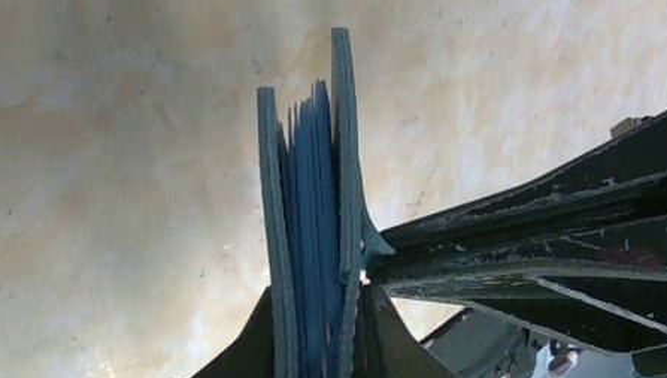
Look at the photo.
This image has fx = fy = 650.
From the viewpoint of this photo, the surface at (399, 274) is 155 millimeters away.
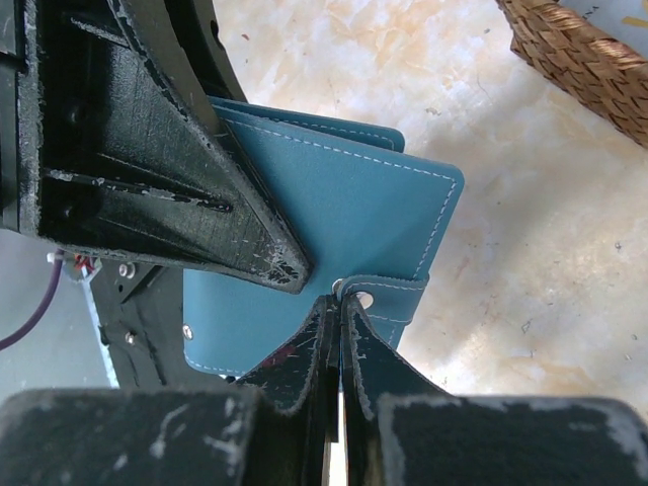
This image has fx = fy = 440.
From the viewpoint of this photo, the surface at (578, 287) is 175 millimeters away.
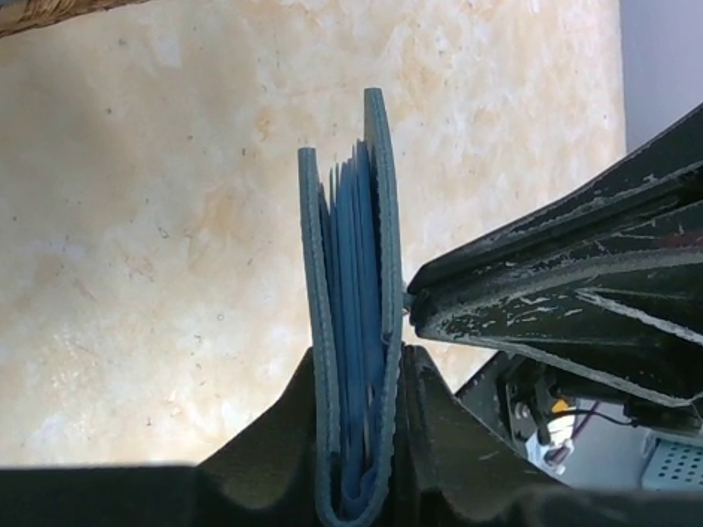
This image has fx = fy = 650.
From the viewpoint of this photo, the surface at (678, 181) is 137 millimeters away.
